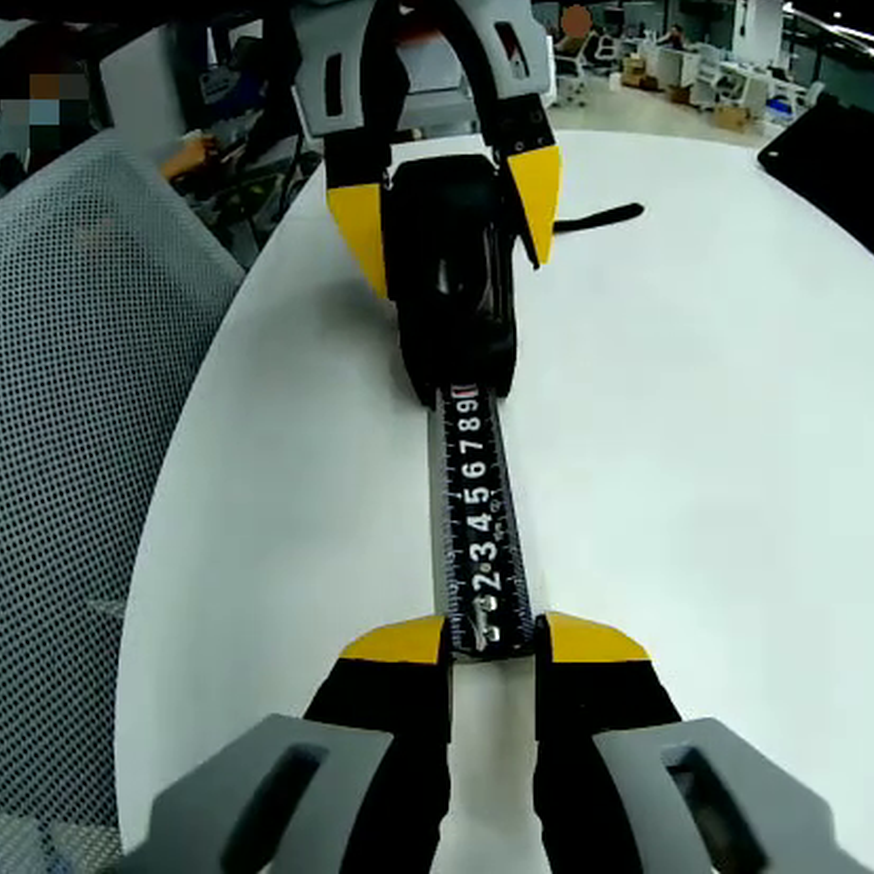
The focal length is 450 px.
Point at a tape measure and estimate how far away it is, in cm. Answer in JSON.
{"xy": [487, 610], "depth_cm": 11.4}
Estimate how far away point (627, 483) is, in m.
0.155
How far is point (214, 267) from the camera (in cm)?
27.8
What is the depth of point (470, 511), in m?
0.139
